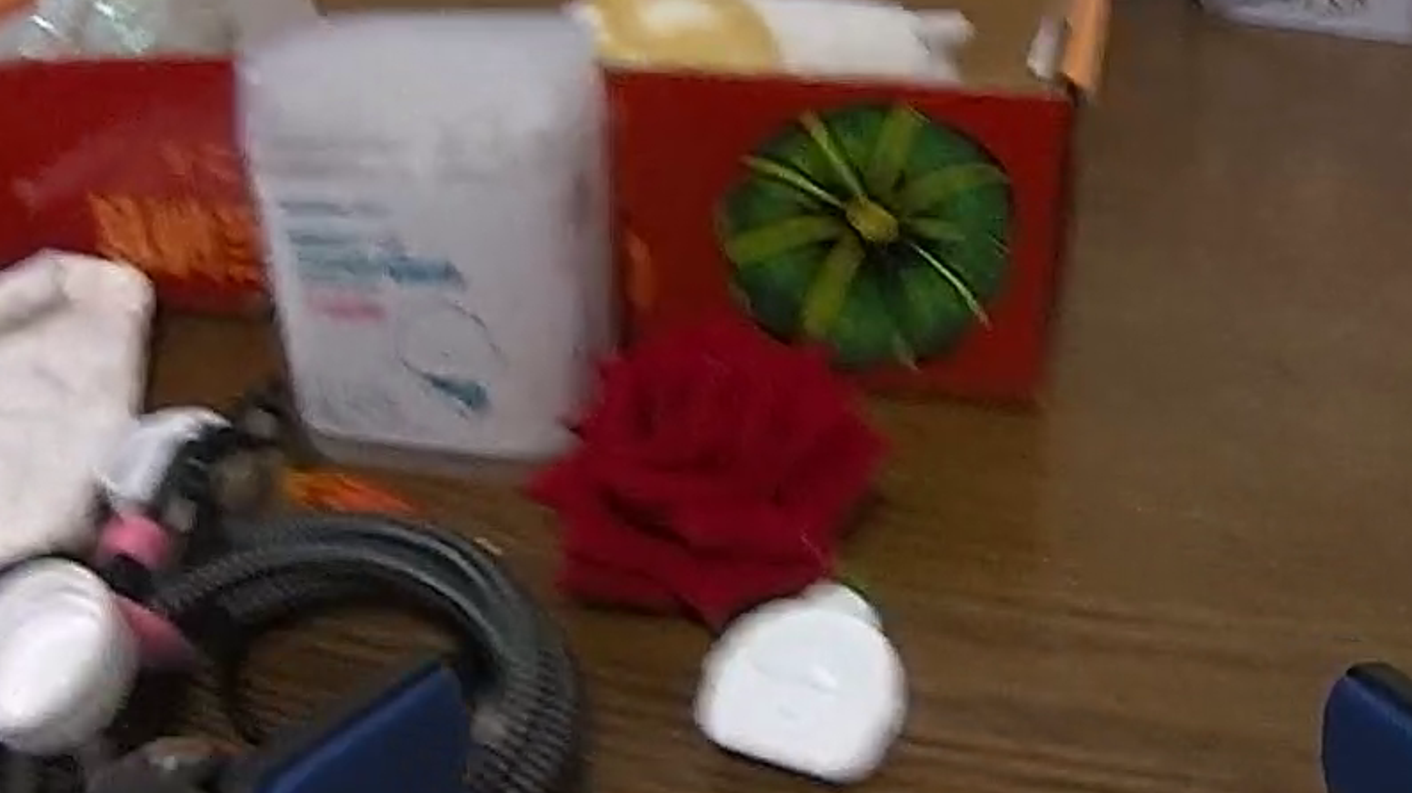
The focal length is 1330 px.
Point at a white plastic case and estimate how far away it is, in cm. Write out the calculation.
Location: (804, 688)
Edges: (711, 646), (910, 706)
Size in pixels = √((910 - 711)² + (706 - 646)²) = 208 px
Real size ≈ 3.1 cm
Depth = focal length · real size / size in pixels = 1330 · 3.1 / 208 = 19.8 cm
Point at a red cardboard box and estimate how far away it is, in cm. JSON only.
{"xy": [845, 214], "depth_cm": 25.6}
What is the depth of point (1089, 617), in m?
0.221
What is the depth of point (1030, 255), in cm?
25.6
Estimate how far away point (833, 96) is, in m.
0.243
